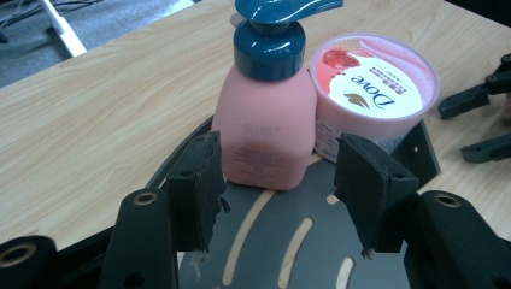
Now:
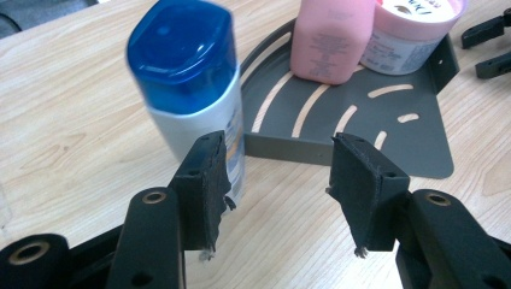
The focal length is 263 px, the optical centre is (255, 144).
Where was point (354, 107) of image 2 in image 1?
[310, 222]
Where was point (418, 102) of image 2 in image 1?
hidden
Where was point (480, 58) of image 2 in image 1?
[465, 130]
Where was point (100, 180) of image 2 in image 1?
out of view
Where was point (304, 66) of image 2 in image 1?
[236, 176]
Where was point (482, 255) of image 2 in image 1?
on the gripper
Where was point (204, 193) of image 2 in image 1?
on the gripper
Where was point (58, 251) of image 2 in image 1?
on the gripper
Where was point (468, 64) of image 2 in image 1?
[451, 140]
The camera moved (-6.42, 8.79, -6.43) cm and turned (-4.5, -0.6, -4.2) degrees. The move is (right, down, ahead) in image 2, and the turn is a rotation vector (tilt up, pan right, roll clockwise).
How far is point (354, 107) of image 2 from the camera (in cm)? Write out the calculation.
In image 1: (310, 222)
Lens distortion: small
Corrected for the turn = (310, 222) rotated by (4.5, 0.6, 4.2) degrees = (307, 204)
Parallax in y = 204 − 107 = 97 px
Pixels from centre = 204 − 144 = 60 px
Depth = (focal length × move down − pixels from centre × move ahead) / parallax = (263 × 8.79 − 60 × (-6.43)) / 97 = (2311.77 − (-385.8)) / 97 = 2697.57 / 97 = 27.8 cm
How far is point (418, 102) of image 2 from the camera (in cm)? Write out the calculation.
In image 1: hidden, so can't triangulate
Estimated depth ≈ 28.3 cm
